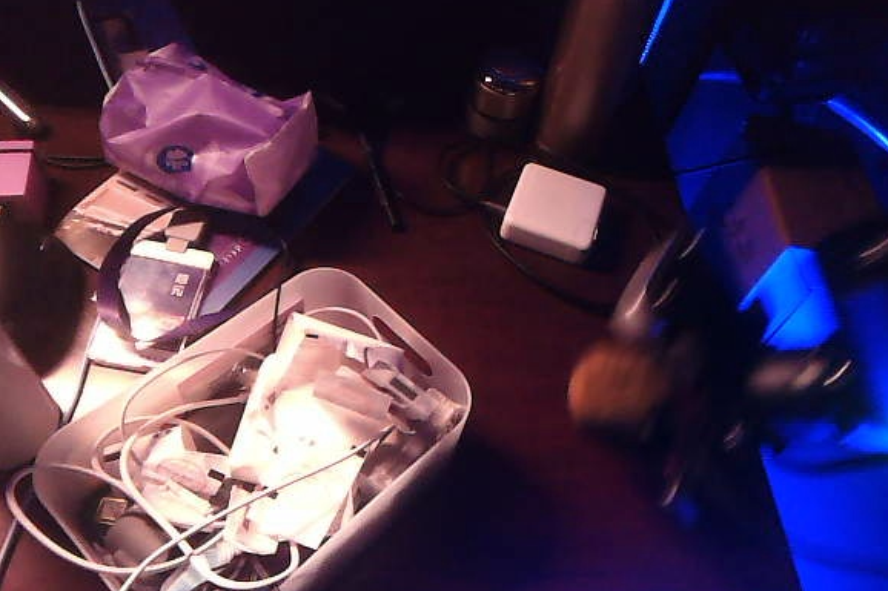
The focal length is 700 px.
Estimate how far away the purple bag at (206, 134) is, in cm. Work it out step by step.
Actual span ≈ 9.7 cm
Edges: (183, 197), (227, 78)
Span in pixels = √((227 − 183)² + (197 − 78)²) = 127 px
Depth = focal length × actual span ÷ span in pixels = 700 × 9.7 ÷ 127 = 53.5 cm
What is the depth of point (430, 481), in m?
0.475
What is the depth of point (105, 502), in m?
0.413
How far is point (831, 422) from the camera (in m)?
0.353
